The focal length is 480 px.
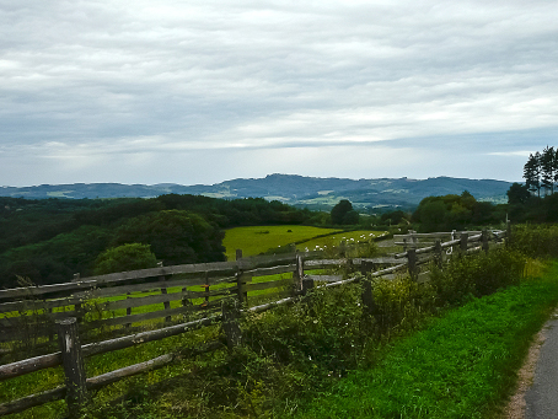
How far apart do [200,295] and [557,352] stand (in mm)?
8717

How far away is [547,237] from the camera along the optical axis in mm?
22924

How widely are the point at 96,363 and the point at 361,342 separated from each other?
4.91 m

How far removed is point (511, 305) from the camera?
11.2 meters

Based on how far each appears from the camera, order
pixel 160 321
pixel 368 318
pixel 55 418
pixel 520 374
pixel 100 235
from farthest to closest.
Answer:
1. pixel 100 235
2. pixel 160 321
3. pixel 368 318
4. pixel 520 374
5. pixel 55 418

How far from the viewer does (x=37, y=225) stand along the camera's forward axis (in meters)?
67.3

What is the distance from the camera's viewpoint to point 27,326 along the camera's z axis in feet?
32.4

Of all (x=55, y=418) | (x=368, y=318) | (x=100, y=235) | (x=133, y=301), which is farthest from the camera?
(x=100, y=235)

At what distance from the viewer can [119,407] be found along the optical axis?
16.4 ft

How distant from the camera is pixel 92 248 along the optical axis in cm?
4894

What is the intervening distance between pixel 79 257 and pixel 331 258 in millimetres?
38455

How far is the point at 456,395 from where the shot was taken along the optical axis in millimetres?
6025

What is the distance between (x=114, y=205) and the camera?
73.1 meters

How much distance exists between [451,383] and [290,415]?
235 centimetres

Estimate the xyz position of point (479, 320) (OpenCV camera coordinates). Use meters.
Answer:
(4.12, 2.27, 9.71)

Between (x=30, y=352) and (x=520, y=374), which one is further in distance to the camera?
(x=30, y=352)

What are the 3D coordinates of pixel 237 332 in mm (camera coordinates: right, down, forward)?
(-527, 1600, 6364)

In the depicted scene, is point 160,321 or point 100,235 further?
point 100,235

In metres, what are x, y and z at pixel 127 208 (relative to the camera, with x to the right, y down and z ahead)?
(-20.64, -0.16, 67.30)

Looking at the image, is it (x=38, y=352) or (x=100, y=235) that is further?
(x=100, y=235)

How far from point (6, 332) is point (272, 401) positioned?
6426 millimetres

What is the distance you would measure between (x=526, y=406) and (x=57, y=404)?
19.8 feet

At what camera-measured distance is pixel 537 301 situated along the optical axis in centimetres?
1189
